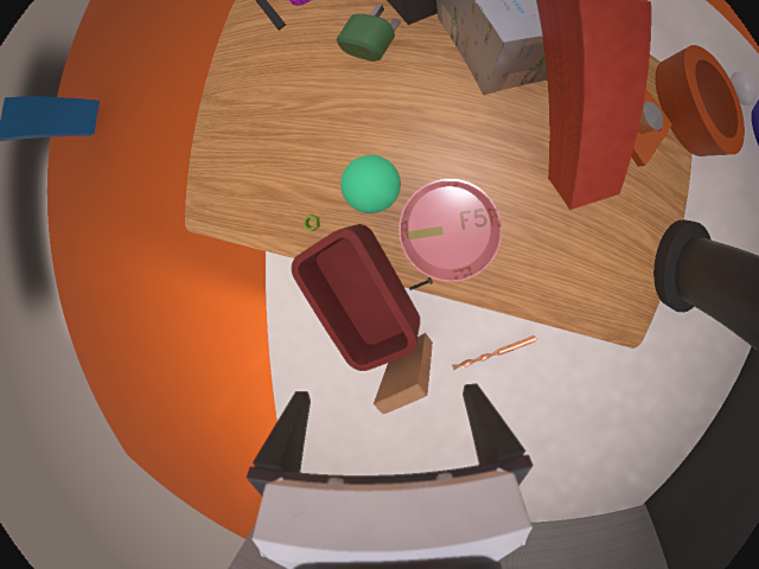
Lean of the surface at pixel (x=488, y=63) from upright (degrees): 0°
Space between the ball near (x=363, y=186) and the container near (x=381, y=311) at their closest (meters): 0.012 m
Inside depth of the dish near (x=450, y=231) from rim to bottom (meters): 0.021 m
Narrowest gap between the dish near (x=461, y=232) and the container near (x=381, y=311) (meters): 0.020 m
